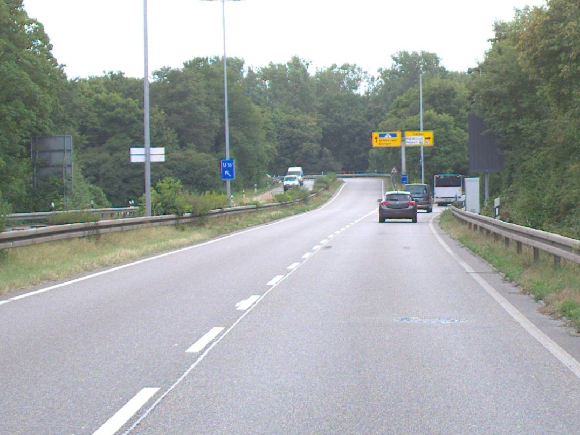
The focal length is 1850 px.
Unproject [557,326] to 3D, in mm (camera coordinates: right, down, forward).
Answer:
(2996, 1219, 20601)

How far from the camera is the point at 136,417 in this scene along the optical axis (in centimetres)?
1254

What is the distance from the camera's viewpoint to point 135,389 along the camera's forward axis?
14300mm

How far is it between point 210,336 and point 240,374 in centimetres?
385

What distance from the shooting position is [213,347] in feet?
58.0

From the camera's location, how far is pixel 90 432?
38.9 feet

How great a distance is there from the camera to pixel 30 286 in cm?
2761

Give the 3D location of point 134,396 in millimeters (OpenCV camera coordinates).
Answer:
(-1144, 1312, 13655)

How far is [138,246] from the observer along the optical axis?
42.2 metres

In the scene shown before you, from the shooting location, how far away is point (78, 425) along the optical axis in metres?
12.1

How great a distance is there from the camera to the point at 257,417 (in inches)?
496

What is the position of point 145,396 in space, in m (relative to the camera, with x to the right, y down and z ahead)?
(-1.07, 1.32, 13.73)

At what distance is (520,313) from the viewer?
74.3ft
